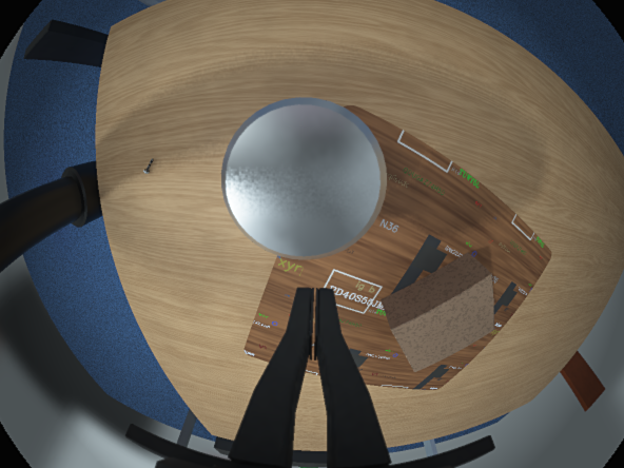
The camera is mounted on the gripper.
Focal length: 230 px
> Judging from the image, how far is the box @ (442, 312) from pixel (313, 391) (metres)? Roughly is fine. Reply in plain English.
It's about 0.28 meters.
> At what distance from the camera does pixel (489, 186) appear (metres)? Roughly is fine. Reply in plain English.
Around 0.19 meters.
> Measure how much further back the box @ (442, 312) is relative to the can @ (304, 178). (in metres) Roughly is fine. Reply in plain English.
The box @ (442, 312) is 0.10 meters farther back.
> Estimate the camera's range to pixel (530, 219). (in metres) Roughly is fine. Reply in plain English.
0.20 meters, roughly.
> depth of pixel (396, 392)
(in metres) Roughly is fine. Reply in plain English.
It's about 0.34 meters away.
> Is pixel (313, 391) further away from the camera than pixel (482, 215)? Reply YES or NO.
YES
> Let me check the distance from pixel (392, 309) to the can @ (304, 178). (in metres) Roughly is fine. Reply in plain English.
It's about 0.19 meters.
